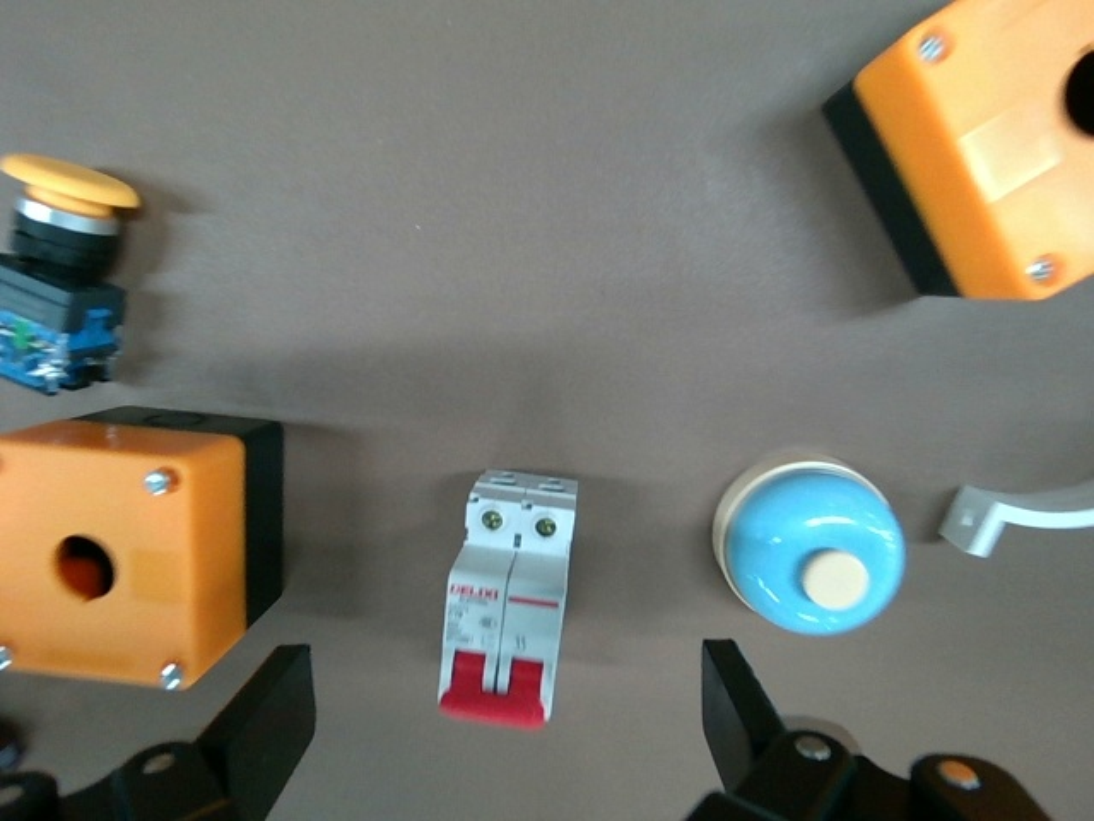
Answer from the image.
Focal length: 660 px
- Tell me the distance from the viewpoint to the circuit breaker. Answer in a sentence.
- That's 19.7 cm.
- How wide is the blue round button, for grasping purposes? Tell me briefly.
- roughly 6.3 cm
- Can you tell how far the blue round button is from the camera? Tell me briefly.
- Close to 21.5 cm.
